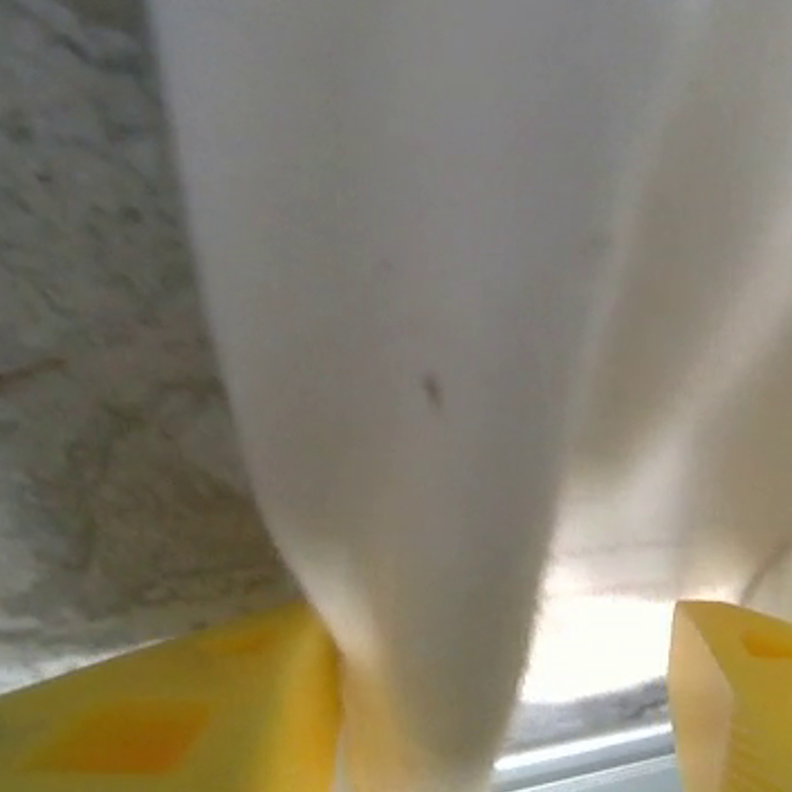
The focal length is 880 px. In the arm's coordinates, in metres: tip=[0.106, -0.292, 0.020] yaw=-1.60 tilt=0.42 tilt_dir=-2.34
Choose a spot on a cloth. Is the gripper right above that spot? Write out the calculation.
Cloth: at (692, 160)
Where the gripper would land: (503, 648)
Error right in the image ≈ 0.018 m
Error up in the image ≈ 0.052 m
Image right, in the arm's axes = (cos(yaw), sin(yaw)) = (cos(-1.60), sin(-1.60)) = (-0.029, -1.000)
Image up, in the arm's axes = (-sin(yaw), cos(yaw)) = (1.000, -0.029)
Move = error right × image right + error up × image up = 0.018 × (-0.029, -1.000) + 0.052 × (1.000, -0.029) = (0.051, -0.020) m
Target = tip + move = (0.106, -0.292) + (0.051, -0.020) = (0.157, -0.312) m
Distance to move = √(0.051² + (-0.020)²) = 0.055 m
Lined up (within 0.02 m)? 0.055 ≥ 0.02, so no
